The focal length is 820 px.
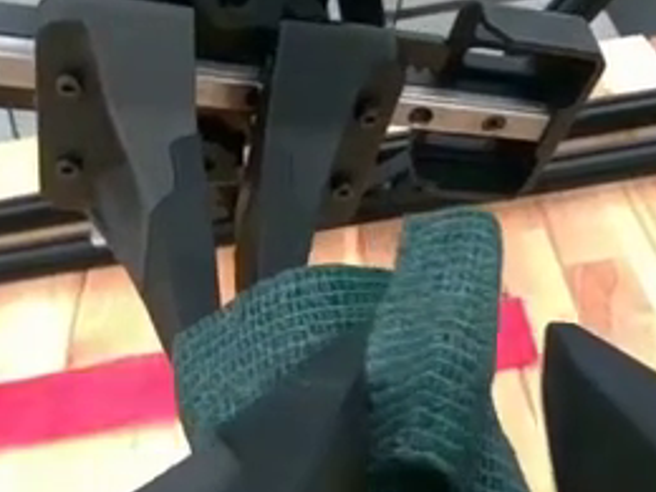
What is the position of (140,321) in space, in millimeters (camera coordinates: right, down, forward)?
(-120, 49, 538)

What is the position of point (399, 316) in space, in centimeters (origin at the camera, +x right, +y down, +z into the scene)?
(1.0, 1.0, 11.4)

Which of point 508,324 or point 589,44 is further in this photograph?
point 508,324

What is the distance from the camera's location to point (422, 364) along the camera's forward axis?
10.7cm

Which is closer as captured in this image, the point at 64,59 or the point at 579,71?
the point at 64,59

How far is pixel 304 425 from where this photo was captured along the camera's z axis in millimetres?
77

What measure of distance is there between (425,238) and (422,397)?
2.9cm

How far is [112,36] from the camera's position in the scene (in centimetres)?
16.1

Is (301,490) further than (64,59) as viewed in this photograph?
No

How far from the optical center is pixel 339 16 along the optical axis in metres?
0.198

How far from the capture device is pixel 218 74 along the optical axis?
0.590 feet

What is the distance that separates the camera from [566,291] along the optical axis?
49.1 centimetres

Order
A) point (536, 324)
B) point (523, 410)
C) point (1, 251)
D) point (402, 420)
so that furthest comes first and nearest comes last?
point (1, 251) > point (536, 324) > point (523, 410) > point (402, 420)

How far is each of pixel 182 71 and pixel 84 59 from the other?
0.019 m

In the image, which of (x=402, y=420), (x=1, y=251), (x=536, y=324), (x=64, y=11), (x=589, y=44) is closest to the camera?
(x=402, y=420)

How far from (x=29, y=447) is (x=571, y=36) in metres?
0.400

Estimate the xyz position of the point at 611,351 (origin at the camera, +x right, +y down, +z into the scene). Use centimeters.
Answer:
(3.3, 1.2, 9.3)

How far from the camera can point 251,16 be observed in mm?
174

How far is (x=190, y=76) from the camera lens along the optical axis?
0.163 metres

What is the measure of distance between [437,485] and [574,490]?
20mm

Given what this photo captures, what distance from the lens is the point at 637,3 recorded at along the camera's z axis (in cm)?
208.3

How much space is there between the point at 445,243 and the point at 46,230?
1.746ft
